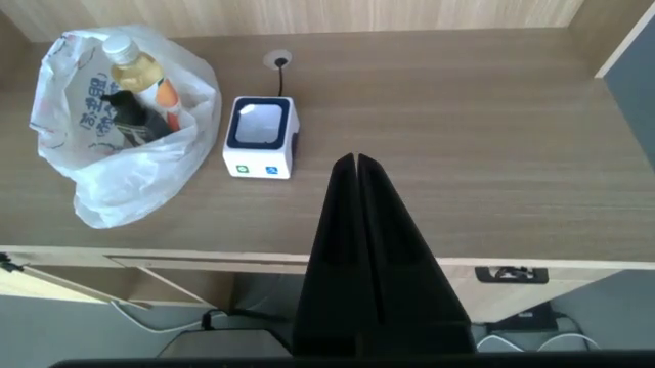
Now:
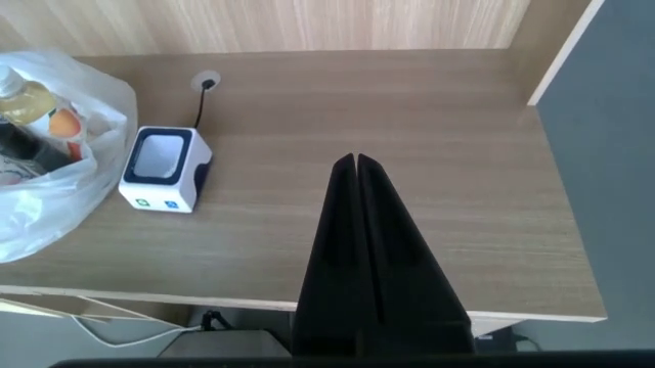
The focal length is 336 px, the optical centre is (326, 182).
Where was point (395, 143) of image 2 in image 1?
[473, 114]
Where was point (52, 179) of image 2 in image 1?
[165, 144]
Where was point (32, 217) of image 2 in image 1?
[146, 180]
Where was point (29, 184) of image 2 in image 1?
[146, 148]
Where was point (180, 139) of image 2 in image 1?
[278, 108]
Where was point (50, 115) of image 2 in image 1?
[158, 84]
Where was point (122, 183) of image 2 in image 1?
[226, 149]
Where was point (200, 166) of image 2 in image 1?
[293, 134]
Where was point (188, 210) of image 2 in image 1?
[287, 175]
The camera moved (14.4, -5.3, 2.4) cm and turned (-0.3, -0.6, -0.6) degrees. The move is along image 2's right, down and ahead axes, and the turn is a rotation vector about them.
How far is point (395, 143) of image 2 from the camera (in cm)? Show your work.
Same point in image 1: (473, 114)
Lens distortion: small
With the camera's turn undone = (473, 114) rotated by (0.3, 0.6, 0.6) degrees = (478, 113)
Disparity in x = 478 − 395 = 83 px
Pixels from centre = 478 − 326 = 152 px
Depth = (focal length × move right − pixels from centre × move ahead) / disparity = (336 × 14.4 − 152 × 2.4) / 83 = (4838.4 − 364.8) / 83 = 4473.6 / 83 = 53.9 cm
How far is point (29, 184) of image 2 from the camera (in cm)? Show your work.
Same point in image 1: (146, 148)
Lens distortion: small
With the camera's turn undone = (146, 148) rotated by (0.3, 0.6, 0.6) degrees = (151, 145)
Disparity in x = 151 − 29 = 122 px
Pixels from centre = 151 − 326 = -175 px
Depth = (focal length × move right − pixels from centre × move ahead) / disparity = (336 × 14.4 − (-175) × 2.4) / 122 = (4838.4 − (-420)) / 122 = 5258.4 / 122 = 43.1 cm
